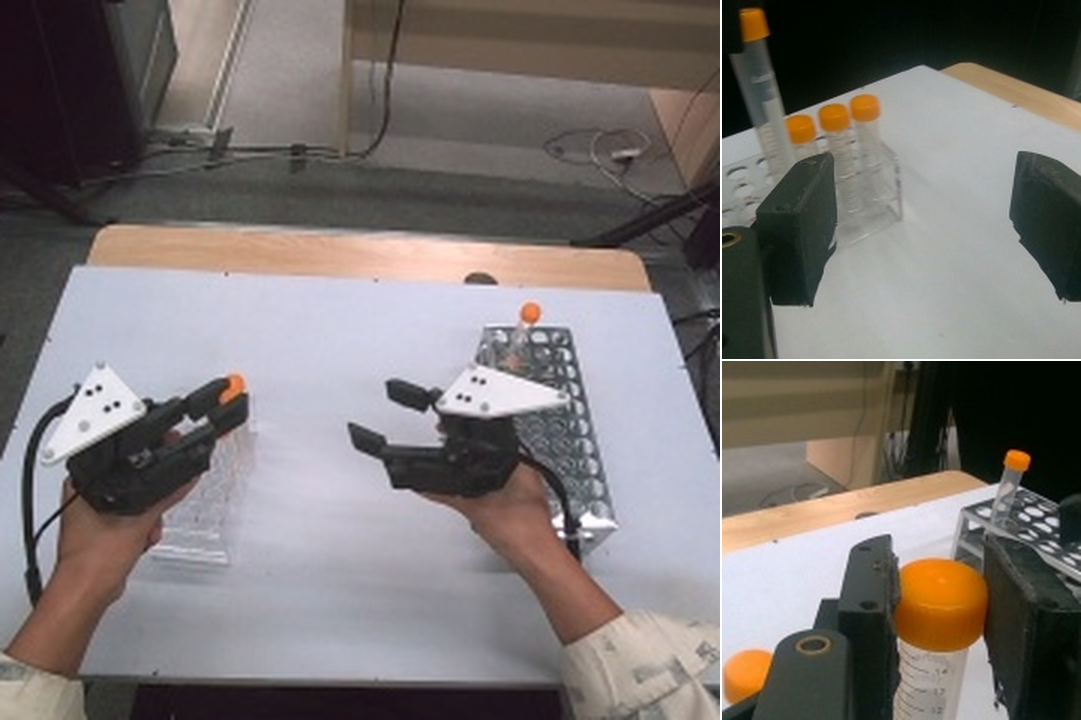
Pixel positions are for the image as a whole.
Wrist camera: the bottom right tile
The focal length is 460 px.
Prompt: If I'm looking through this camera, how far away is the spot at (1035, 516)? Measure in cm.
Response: About 43.9 cm

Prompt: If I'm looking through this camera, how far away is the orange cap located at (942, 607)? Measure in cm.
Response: About 8.8 cm

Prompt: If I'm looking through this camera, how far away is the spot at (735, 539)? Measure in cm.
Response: About 49.7 cm

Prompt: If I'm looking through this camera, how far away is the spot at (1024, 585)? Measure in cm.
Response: About 7.8 cm

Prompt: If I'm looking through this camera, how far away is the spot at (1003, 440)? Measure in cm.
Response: About 147.0 cm

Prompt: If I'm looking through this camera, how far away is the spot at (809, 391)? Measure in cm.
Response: About 166.8 cm

